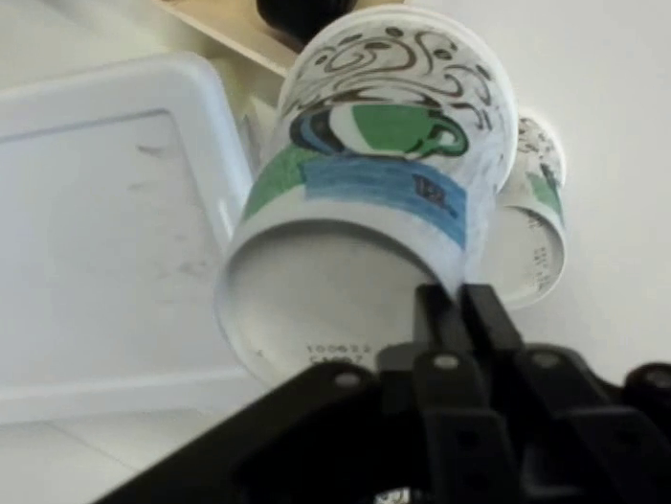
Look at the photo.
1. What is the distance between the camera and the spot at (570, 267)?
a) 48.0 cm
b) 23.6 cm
a)
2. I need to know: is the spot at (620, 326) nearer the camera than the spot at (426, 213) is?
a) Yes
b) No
b)
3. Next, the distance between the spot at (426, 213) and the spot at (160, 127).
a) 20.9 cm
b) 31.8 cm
a)
